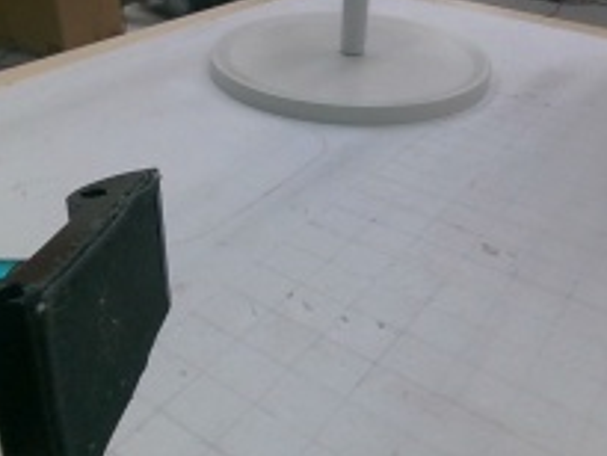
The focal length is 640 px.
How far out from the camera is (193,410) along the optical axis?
214mm

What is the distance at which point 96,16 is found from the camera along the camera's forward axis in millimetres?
2171

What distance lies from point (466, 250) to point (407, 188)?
0.058 metres

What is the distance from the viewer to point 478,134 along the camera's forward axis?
38.6 centimetres

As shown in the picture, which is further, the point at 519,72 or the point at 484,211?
the point at 519,72

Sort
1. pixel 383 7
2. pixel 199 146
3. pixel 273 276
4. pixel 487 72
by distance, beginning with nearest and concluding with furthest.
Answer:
pixel 273 276 < pixel 199 146 < pixel 487 72 < pixel 383 7

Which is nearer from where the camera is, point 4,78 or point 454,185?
point 454,185

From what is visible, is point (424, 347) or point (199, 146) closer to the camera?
point (424, 347)

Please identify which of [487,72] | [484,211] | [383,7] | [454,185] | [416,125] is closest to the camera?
[484,211]

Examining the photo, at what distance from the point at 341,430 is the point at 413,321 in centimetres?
5.9

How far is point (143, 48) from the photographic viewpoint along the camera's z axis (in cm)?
50.6

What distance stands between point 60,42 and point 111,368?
2263 millimetres

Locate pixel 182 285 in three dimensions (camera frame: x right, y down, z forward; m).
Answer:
(-0.049, 0.023, 0.266)

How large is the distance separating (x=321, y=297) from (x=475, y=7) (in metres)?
0.505

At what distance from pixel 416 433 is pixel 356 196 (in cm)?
14.3

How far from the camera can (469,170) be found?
0.350 metres

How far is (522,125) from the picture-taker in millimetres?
399

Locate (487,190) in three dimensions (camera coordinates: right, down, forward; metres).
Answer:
(0.096, -0.020, 0.330)

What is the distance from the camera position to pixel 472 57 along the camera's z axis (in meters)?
0.469

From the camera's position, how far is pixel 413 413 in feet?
0.699

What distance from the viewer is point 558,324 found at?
24.8 cm

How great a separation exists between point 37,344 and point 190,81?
0.405 m

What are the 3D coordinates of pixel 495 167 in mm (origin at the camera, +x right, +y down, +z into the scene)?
(108, -34, 353)
